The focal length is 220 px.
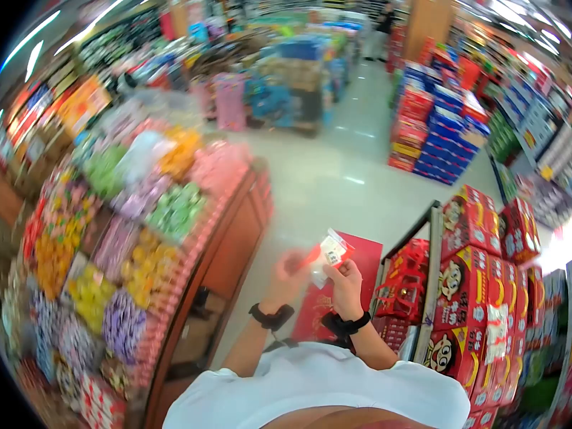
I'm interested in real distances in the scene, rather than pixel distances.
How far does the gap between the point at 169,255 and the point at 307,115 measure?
1.741 meters

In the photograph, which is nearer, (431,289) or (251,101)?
(431,289)

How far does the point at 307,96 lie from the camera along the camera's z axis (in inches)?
71.60

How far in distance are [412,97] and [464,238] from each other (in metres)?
1.622

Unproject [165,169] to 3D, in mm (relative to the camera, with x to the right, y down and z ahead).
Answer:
(-593, -219, 942)

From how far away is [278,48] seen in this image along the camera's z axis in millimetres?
1595

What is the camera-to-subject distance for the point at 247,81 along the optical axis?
1864mm

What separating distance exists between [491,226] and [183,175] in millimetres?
1382

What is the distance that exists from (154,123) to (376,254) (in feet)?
5.740

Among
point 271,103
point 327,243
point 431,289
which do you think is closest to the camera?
point 327,243

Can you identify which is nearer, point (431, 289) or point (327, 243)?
point (327, 243)

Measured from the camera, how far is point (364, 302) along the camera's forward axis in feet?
4.617

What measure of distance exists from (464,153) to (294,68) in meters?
1.735

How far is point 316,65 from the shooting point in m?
1.628

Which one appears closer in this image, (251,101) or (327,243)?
(327,243)

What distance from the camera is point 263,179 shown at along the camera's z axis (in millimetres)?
1410

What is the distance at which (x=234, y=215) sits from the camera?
45.05 inches

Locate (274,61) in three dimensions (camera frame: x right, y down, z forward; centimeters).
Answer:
(-13.6, -137.0, 163.0)

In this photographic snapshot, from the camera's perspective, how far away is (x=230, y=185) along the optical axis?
1043 mm

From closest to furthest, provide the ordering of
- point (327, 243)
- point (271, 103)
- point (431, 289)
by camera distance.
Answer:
1. point (327, 243)
2. point (431, 289)
3. point (271, 103)

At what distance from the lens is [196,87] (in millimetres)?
2118

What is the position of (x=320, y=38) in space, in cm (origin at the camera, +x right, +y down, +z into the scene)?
(30.0, -174.3, 163.7)

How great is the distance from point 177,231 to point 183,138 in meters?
0.491
